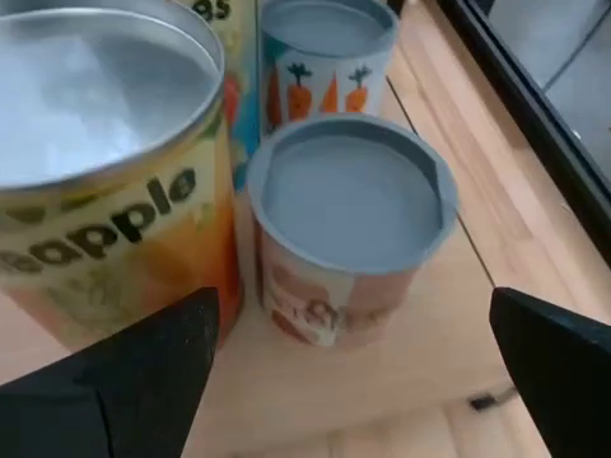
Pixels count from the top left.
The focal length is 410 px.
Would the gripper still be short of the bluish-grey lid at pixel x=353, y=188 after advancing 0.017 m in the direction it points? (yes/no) yes
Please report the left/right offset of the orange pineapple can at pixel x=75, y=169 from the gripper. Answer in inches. 2.2 in left
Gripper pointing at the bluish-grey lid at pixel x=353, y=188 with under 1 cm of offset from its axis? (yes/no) no
